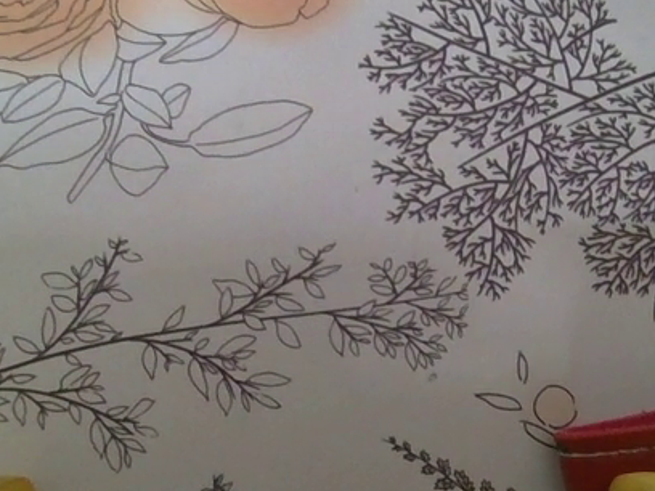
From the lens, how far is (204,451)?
9.6cm

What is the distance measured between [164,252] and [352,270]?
0.030 m

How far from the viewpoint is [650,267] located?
10.6cm

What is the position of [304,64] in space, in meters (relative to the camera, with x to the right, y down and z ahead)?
(-0.004, -0.030, 0.106)

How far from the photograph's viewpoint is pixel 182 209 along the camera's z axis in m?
0.101

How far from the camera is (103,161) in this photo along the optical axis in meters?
0.101

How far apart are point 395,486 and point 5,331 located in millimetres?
66

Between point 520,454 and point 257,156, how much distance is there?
6.5cm

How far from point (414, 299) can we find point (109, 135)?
0.056 m

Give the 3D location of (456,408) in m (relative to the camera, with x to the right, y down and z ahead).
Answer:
(0.021, 0.026, 0.100)

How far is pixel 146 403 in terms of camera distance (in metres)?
0.096

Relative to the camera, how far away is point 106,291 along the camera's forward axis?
0.098 meters

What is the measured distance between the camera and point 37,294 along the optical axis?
9.7 centimetres

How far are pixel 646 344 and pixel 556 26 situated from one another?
2.26 inches

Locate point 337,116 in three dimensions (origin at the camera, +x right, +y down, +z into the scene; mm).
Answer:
(2, -21, 105)

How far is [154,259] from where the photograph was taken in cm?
9.9

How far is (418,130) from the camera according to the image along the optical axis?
10.6cm

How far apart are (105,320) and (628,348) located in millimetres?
86
